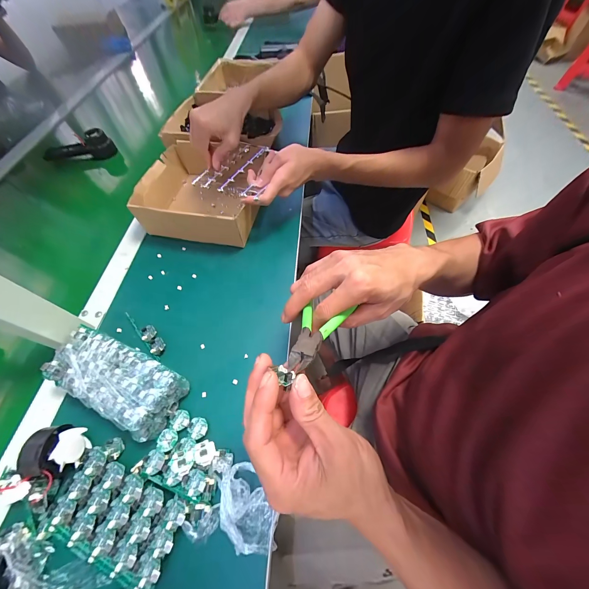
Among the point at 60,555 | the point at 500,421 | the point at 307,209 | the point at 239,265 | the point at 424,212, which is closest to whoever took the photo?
the point at 500,421

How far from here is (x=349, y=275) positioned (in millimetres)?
240

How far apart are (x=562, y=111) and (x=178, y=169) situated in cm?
253.1

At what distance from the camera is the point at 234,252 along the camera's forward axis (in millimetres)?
467

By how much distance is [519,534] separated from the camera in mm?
185

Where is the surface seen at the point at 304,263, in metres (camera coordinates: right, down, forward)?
(0.037, -0.118, 0.964)

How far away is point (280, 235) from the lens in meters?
0.502

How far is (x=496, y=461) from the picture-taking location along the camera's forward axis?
0.205 m

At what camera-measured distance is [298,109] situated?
73.4 cm

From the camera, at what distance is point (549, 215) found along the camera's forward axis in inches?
9.98

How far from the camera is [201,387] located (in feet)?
1.142

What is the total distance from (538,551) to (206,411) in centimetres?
32.3

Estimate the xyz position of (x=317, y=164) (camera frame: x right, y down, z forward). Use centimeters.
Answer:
(4.0, -22.1, 43.2)

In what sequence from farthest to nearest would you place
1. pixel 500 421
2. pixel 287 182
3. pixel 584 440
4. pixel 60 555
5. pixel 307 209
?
pixel 307 209, pixel 287 182, pixel 60 555, pixel 500 421, pixel 584 440

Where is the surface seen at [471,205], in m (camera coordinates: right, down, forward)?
(0.975, -0.491, 1.397)

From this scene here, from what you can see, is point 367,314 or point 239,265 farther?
point 239,265

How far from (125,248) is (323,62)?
24.24 inches

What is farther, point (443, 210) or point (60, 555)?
point (443, 210)

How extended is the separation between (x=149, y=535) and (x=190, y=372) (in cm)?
16.8

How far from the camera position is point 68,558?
0.868 ft

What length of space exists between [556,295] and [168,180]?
629 mm

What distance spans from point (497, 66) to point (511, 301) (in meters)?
0.323
